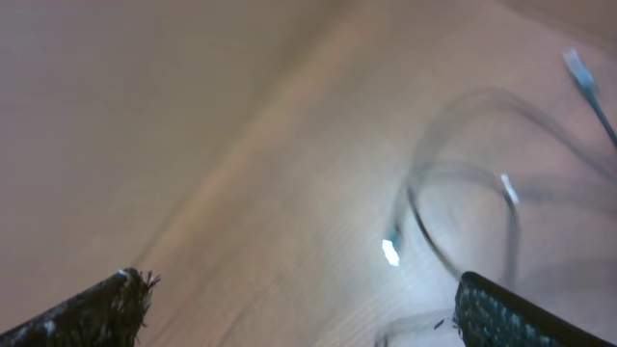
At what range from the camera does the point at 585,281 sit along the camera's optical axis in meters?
0.328

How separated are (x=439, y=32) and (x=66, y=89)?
50.5cm

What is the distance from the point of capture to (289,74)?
1.875 ft

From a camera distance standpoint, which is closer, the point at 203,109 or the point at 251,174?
the point at 203,109

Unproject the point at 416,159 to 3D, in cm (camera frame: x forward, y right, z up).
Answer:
(43.5, 15.5, 1.7)

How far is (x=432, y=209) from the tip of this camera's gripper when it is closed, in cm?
36.1

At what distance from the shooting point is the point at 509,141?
1.259ft

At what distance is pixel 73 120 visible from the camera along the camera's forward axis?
0.416 m

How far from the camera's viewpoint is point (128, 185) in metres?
0.545

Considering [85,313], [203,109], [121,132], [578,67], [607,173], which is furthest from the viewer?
[203,109]

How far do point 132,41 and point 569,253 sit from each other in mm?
570

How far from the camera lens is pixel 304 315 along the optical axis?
18.75 inches

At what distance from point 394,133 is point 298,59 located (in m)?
0.234

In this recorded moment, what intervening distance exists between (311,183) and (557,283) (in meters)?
0.332

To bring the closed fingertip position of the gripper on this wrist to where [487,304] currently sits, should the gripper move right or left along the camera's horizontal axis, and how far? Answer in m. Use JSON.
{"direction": "right", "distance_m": 0.046}

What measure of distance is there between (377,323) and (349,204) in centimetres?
16.7

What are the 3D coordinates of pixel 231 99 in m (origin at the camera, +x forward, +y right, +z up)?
(0.553, -0.131, 0.128)

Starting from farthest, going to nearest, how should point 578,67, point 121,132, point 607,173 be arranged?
point 121,132
point 578,67
point 607,173

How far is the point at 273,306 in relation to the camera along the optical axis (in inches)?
19.89

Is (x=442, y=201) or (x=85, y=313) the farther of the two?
(x=442, y=201)

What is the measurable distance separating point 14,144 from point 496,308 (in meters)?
0.526

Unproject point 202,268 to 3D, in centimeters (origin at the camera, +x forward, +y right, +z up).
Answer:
(59.4, -19.6, -18.4)

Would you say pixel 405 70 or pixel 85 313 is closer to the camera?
pixel 85 313

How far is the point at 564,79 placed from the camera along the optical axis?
36.7 cm

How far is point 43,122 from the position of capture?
396 mm

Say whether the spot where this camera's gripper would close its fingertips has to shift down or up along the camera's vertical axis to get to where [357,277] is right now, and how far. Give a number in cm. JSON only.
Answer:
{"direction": "down", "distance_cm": 11.5}

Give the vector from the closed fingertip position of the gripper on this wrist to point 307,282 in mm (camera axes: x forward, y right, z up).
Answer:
(388, 2, -137)
